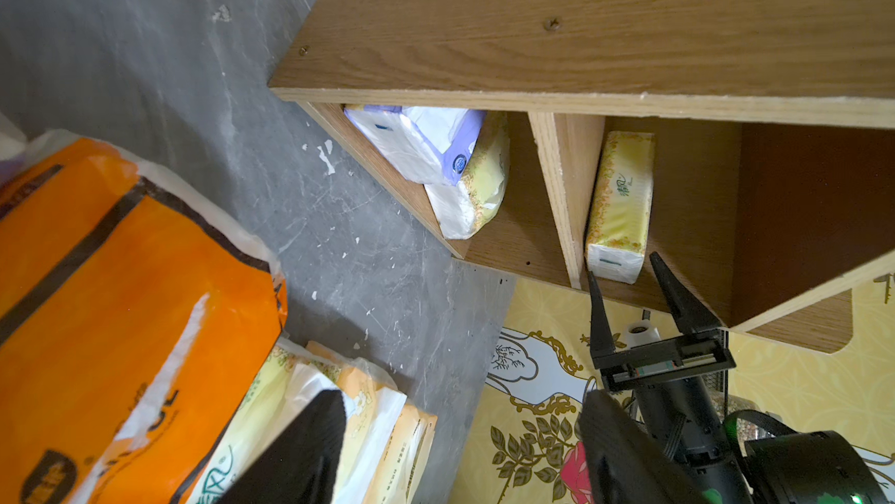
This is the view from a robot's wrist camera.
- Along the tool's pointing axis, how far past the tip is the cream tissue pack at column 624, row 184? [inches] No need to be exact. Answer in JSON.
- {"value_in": 10}
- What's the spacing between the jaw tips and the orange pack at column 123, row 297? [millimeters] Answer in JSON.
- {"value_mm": 102}
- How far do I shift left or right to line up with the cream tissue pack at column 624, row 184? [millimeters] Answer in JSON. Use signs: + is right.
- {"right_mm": 164}
